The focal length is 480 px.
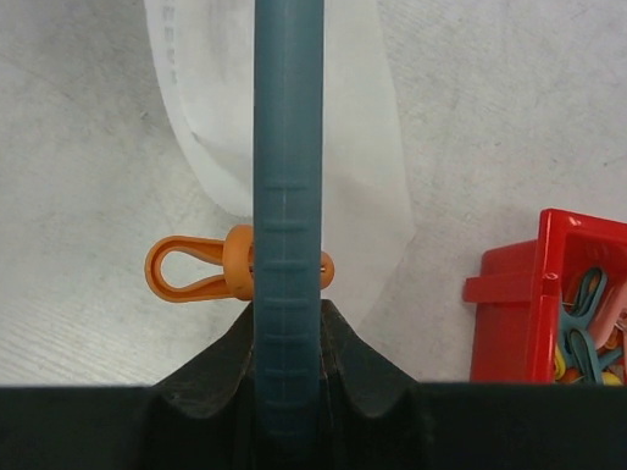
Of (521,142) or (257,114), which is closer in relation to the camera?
(257,114)

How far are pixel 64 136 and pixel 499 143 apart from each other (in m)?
0.259

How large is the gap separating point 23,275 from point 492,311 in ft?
0.836

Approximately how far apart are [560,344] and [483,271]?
2.16 inches

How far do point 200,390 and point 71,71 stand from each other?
0.867ft

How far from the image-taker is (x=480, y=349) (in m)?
0.268

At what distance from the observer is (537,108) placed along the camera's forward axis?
306 mm

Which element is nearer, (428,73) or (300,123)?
(300,123)

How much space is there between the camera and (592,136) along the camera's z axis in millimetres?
308

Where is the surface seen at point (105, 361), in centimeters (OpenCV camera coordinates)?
(-11.3, 6.9, 25.4)

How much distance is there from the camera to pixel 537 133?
0.304 m

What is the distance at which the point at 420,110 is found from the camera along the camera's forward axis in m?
0.297

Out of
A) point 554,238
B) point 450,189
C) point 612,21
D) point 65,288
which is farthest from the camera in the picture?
point 612,21

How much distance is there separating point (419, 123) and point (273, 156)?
0.244m

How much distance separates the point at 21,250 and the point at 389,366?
243mm

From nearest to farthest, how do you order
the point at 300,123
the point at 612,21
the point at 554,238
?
1. the point at 300,123
2. the point at 554,238
3. the point at 612,21

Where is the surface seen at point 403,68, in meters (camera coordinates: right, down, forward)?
(0.055, -0.102, 0.300)

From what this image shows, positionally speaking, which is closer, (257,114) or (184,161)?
(257,114)

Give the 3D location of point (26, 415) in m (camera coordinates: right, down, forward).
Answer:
(-0.020, 0.012, 0.032)

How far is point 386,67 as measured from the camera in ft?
0.979

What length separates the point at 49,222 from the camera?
262mm

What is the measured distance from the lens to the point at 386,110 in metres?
0.294

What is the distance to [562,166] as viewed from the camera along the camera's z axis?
303 mm
